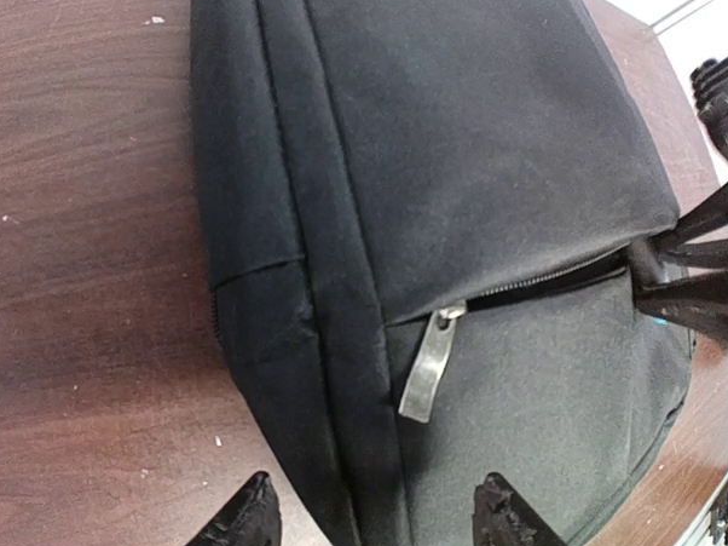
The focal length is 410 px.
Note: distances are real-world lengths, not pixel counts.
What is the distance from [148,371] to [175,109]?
0.132 m

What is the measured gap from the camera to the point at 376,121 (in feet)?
0.355

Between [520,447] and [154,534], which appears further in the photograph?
[154,534]

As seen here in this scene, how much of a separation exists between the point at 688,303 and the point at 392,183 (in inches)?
5.62

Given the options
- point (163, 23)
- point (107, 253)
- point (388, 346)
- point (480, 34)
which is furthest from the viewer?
point (163, 23)

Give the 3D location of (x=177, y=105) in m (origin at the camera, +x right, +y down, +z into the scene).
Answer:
(-0.099, -0.089, 0.188)

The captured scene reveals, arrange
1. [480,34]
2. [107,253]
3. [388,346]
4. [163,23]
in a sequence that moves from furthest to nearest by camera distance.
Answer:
[163,23] → [107,253] → [480,34] → [388,346]

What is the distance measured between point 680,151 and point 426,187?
0.530 meters

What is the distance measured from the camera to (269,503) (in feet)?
0.283

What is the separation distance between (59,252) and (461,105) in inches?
7.12

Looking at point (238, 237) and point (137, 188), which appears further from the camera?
point (137, 188)

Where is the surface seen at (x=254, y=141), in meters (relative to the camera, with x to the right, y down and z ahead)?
(-0.031, -0.037, 0.108)

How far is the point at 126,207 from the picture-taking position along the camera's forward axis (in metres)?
0.170

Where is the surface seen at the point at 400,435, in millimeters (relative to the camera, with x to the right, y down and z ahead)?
(9, 42, 99)

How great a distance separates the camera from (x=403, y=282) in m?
0.100

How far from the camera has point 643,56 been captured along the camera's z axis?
1.466 ft

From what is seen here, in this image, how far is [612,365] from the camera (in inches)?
5.76

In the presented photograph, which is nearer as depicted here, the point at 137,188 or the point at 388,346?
the point at 388,346

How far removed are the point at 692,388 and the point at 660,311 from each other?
29.2 cm

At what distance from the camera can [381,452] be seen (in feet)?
0.323

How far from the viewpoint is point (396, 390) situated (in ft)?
0.325

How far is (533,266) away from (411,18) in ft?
0.296

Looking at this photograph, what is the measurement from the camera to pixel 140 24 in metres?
0.187
